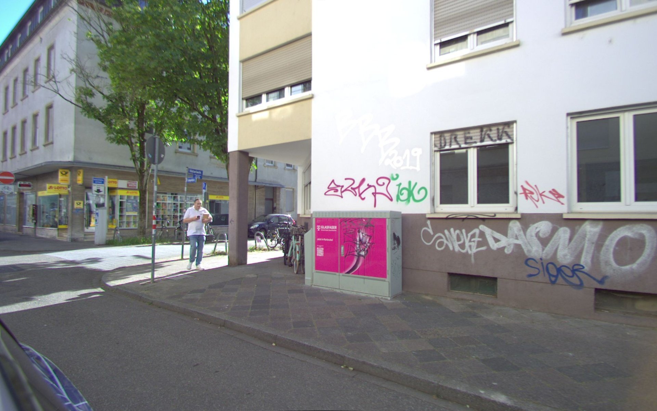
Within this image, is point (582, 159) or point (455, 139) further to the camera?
point (455, 139)

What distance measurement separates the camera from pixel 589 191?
490 centimetres

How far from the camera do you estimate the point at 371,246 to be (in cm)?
599

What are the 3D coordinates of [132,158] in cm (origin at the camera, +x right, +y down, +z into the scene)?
(-1052, -246, 1882)

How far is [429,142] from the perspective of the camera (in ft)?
20.0

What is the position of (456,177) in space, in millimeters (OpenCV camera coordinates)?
(2332, -462, 5970)

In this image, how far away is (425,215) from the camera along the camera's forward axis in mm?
6113

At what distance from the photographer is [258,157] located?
33.0 feet

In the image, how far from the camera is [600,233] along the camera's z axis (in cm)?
468

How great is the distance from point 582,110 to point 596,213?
1425 millimetres

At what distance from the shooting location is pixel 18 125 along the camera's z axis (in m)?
23.0

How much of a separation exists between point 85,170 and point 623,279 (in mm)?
20334

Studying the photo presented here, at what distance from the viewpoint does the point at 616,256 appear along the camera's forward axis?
179 inches

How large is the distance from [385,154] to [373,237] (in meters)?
1.66

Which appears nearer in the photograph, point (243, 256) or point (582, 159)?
point (582, 159)

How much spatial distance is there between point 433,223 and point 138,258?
10.2 metres

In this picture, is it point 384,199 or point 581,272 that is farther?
point 384,199

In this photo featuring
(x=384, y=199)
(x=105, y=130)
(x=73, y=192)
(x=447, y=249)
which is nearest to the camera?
(x=447, y=249)

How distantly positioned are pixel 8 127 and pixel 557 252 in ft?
109

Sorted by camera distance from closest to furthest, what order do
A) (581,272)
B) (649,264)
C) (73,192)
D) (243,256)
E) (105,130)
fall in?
(649,264)
(581,272)
(243,256)
(73,192)
(105,130)

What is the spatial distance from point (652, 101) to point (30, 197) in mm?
27830

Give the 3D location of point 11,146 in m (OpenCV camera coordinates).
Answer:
(-21.90, -3.94, 23.98)

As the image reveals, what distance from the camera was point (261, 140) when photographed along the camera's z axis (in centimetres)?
863
